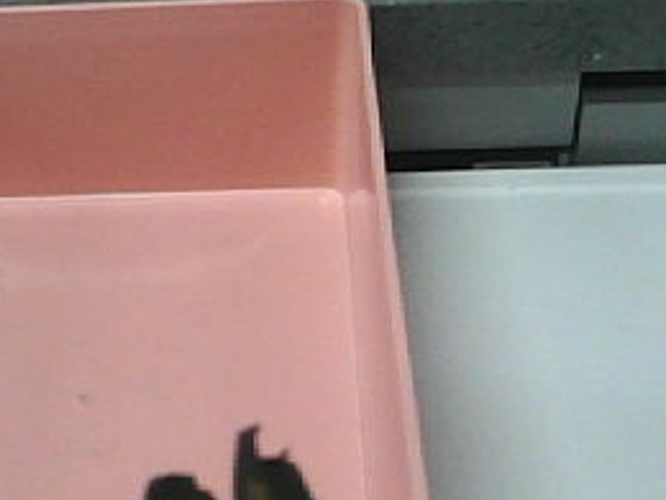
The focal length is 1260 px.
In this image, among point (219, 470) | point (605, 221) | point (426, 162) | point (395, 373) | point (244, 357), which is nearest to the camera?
point (395, 373)

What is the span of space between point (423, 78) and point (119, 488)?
0.26 m

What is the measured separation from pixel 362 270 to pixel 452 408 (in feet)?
0.21

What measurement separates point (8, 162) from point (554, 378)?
0.28m

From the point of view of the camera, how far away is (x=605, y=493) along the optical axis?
1.542 ft

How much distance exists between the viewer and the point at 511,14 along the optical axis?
589 millimetres

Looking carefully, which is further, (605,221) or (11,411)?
(605,221)

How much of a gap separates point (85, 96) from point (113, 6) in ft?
0.16

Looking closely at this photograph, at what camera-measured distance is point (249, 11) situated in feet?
1.84

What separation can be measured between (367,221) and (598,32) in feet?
0.59

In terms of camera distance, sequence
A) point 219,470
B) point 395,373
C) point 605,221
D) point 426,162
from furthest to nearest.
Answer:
point 426,162
point 605,221
point 219,470
point 395,373

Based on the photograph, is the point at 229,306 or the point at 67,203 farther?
the point at 67,203

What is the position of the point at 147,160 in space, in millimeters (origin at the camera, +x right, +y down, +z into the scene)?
(-90, -43, 604)

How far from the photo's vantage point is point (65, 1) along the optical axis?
59.3cm

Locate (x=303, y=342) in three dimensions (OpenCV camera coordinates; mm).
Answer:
(-12, 38, 528)

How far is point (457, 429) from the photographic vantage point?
496mm

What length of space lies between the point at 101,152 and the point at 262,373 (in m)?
0.15

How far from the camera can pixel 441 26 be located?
59.2cm

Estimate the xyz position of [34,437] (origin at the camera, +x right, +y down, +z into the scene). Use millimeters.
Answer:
(-116, 73, 482)

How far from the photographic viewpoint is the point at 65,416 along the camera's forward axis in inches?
19.35

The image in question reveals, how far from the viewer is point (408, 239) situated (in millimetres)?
593

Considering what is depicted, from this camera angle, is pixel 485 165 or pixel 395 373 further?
pixel 485 165

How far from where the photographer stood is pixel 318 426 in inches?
19.23
